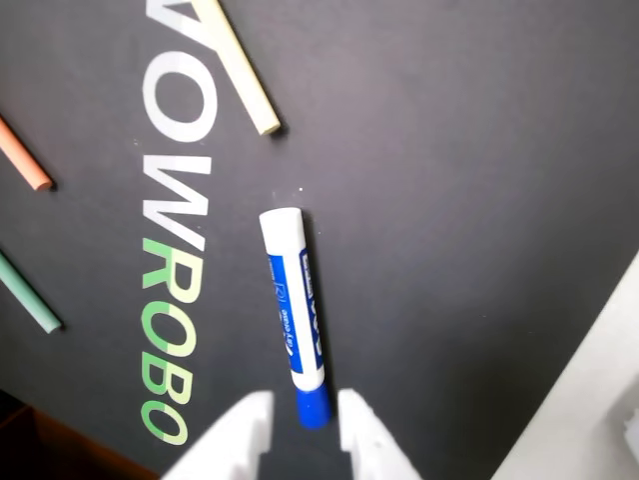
What's the z-distance of the blue marker from the camera (centimeters)? 15.7 cm
what's the real distance the blue marker at [292, 305] to the dark mat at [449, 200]
[centimeters] 8.1 cm
The dark mat is how far from the camera (centimeters)? 13.9 cm
I'm curious how wide the blue marker is. [centimeters] 1.6 cm
